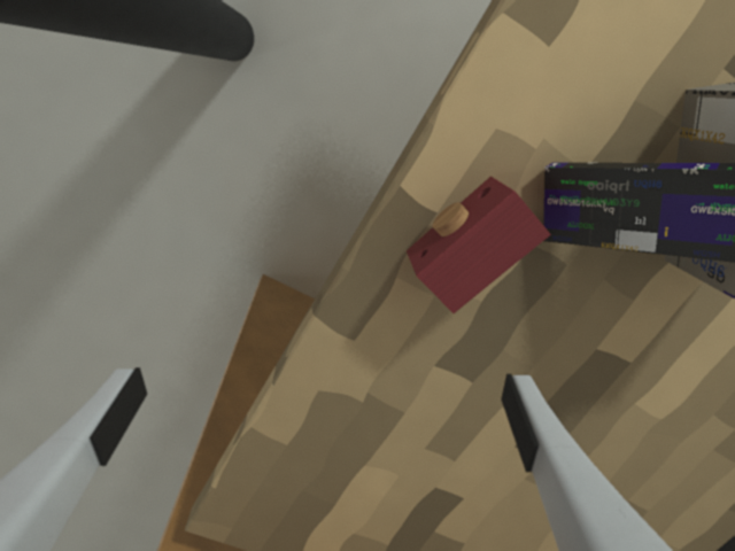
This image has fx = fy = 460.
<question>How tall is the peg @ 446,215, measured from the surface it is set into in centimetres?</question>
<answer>0.8</answer>
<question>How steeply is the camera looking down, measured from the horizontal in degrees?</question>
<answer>67</answer>
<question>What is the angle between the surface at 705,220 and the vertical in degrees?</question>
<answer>47</answer>
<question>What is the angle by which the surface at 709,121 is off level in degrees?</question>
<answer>90</answer>
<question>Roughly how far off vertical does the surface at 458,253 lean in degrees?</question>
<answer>90</answer>
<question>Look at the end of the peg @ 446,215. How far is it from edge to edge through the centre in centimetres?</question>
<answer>2.4</answer>
